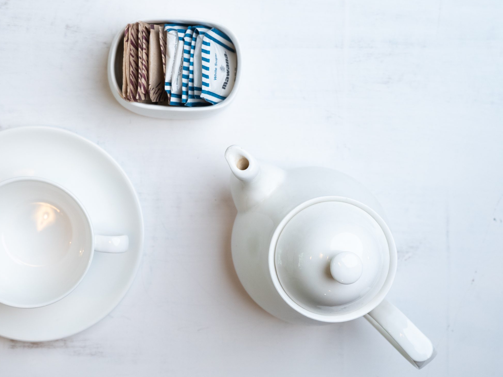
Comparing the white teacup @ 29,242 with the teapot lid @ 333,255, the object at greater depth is the white teacup.
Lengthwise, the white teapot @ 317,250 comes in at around 19 centimetres.
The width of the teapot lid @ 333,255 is 7 centimetres.
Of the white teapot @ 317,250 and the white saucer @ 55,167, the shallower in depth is the white teapot.
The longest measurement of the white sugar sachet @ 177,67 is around 6 centimetres.
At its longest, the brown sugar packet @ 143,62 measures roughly 6 centimetres.
